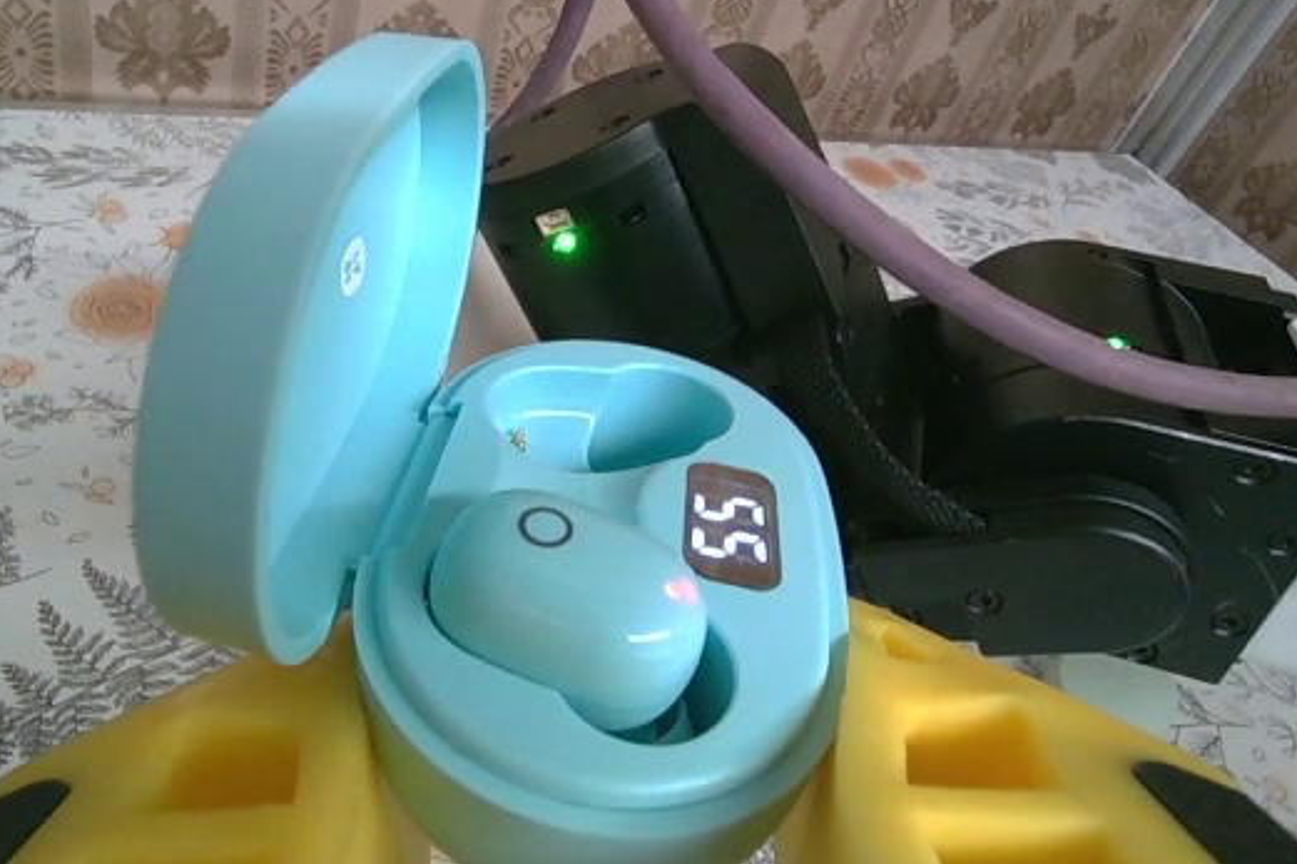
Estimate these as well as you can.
If the lid is pushed straight away from the display, which way does the lid slide in the image, right or left?
Answer: left
A list of the two items meant to run from right to left was accidentally written left to right. Which item heads that mistaken list, the lid or the display?
Answer: the lid
If the photo were read like a map with north at the top, which of the lid or the display would be further south?
Answer: the display
